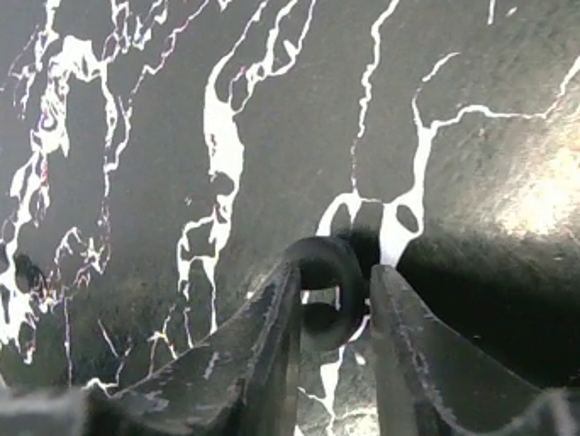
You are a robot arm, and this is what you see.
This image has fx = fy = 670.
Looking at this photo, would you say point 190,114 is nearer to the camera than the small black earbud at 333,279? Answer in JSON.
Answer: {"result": false}
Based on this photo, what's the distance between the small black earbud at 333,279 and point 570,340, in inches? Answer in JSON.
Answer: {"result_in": 2.1}
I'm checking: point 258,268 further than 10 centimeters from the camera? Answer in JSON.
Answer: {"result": true}
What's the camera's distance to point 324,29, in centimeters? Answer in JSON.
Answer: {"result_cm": 15.7}
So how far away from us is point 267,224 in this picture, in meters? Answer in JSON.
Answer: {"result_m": 0.178}
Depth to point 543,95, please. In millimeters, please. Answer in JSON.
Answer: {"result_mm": 122}
